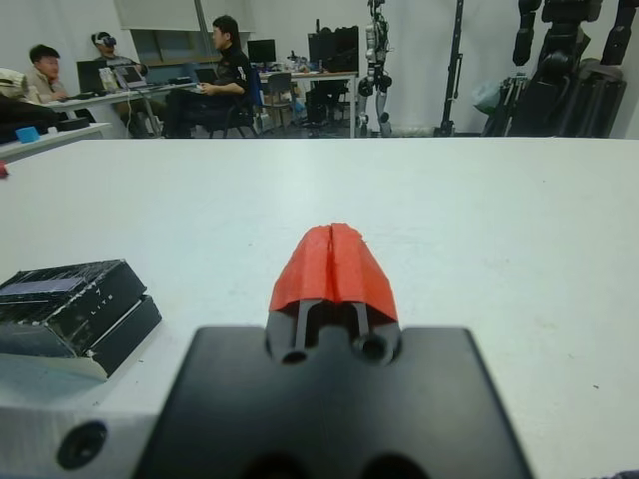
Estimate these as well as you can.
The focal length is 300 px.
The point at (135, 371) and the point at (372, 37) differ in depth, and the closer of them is the point at (135, 371).
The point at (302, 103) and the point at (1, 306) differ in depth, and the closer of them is the point at (1, 306).
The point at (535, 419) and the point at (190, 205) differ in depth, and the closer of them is the point at (535, 419).
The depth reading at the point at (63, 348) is 150 mm.
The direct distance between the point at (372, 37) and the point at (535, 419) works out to 2536 mm.
